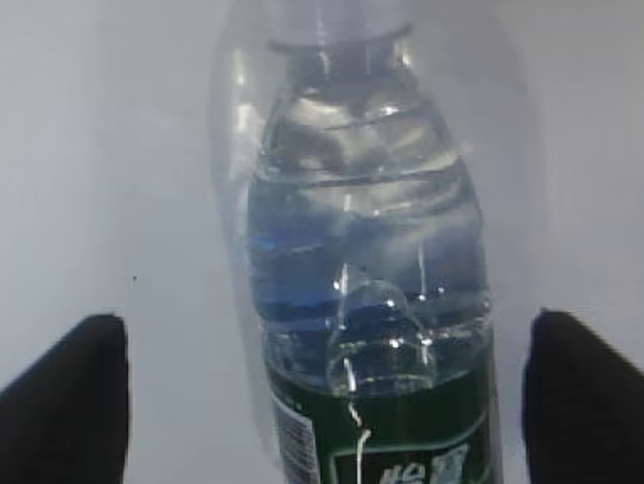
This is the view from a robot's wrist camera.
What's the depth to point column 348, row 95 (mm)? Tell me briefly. Somewhere near 196 mm.
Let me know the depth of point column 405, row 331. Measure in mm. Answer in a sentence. It's about 195 mm away.
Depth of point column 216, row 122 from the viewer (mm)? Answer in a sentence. That's 225 mm.
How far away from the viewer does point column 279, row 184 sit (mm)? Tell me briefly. Estimated at 200 mm.
